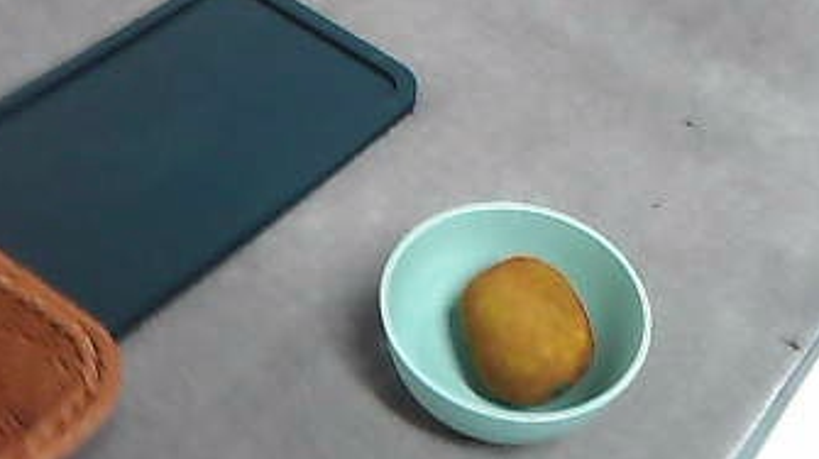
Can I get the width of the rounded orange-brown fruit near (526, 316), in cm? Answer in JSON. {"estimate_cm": 5.5}
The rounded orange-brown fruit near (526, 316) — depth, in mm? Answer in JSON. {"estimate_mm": 497}
